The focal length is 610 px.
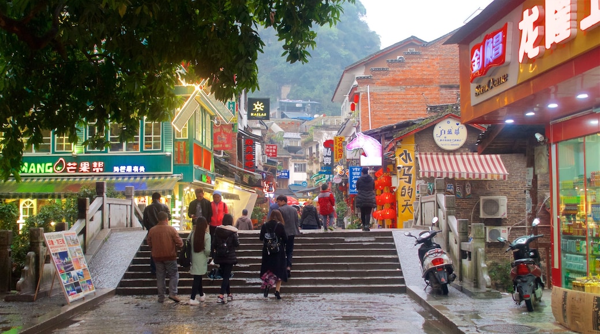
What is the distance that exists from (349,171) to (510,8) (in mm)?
21441

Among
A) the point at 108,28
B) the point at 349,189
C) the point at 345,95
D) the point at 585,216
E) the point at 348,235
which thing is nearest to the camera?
the point at 108,28

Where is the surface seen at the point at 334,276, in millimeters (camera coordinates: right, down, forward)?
(805, 2564, 14289)

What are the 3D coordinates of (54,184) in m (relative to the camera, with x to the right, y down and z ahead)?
(-9.81, 0.70, 24.34)

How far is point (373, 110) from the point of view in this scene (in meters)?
36.7

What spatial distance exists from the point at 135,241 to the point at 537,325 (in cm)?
1073

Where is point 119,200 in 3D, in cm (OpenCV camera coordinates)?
(-531, 99, 1789)

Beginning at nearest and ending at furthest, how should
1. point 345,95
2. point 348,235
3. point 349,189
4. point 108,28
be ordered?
point 108,28, point 348,235, point 349,189, point 345,95

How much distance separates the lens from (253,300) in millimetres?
12266

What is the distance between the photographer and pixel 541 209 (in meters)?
13.9

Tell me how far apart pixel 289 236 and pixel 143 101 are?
15.2 ft

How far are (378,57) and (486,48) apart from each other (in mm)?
31202

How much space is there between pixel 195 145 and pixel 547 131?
16.4 meters

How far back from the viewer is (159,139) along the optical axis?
24547 millimetres

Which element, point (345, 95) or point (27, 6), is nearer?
point (27, 6)

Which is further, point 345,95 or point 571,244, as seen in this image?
point 345,95

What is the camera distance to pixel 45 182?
24516mm

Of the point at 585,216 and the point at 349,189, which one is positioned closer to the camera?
the point at 585,216

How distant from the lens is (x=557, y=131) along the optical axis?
1137cm

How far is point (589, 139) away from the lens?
1038 centimetres

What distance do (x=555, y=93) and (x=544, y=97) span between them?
1.07ft

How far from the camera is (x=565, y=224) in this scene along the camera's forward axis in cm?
1106

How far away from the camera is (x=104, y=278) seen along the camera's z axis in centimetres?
1373
